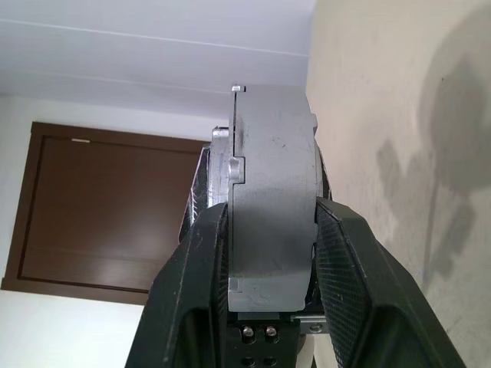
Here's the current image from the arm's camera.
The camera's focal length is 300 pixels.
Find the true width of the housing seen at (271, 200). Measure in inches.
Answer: About 1.0 in.
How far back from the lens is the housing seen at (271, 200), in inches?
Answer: About 3.5 in.
